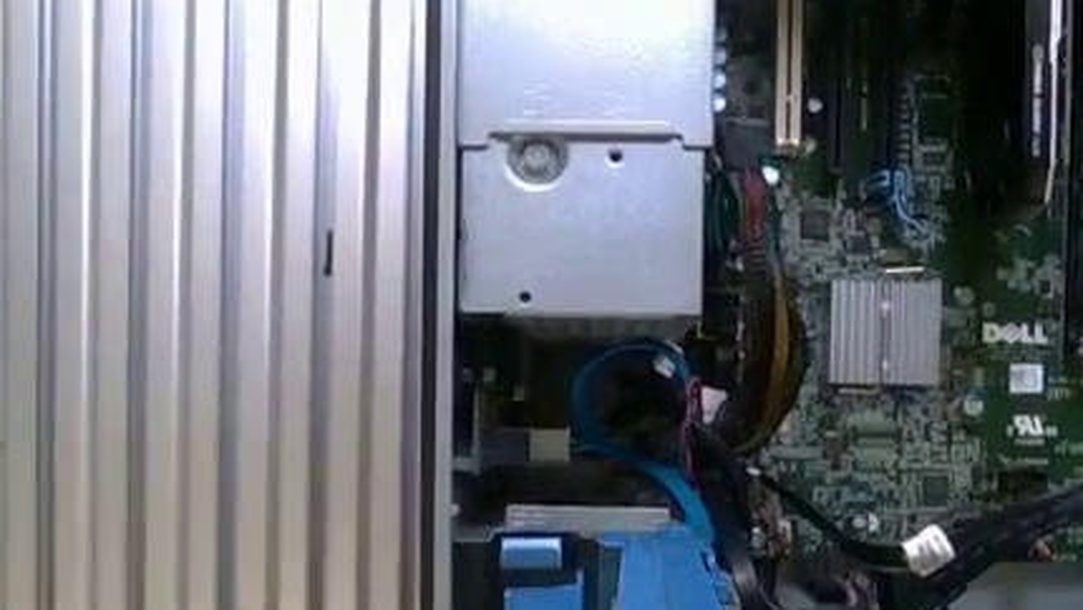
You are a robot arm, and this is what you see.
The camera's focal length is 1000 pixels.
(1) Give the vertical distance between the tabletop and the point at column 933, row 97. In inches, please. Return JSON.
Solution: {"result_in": 0.8}
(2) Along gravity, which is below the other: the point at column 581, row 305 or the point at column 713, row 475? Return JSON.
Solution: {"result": "point at column 713, row 475"}
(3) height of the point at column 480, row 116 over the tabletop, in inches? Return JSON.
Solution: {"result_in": 6.5}
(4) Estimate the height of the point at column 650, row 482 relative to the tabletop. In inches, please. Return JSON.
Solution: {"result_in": 3.8}
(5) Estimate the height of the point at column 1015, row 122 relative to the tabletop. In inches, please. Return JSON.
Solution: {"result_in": 3.3}
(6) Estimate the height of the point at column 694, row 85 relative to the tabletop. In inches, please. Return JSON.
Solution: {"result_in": 6.5}
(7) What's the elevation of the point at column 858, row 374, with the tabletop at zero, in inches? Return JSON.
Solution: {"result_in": 0.9}
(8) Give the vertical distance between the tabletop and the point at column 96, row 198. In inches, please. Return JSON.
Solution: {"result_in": 0.0}
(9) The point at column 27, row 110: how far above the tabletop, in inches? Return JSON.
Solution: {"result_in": 0.0}
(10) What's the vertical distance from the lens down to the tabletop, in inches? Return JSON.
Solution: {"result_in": 16.5}
